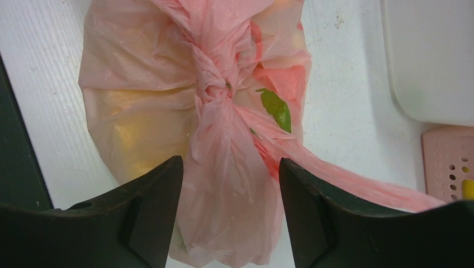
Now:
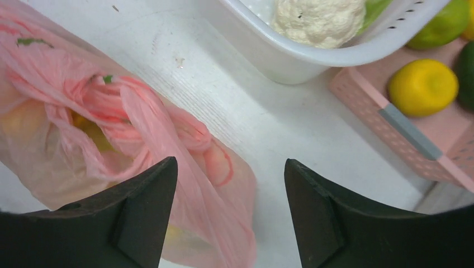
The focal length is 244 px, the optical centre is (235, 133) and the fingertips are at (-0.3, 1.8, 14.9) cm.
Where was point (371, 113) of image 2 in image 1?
[441, 178]
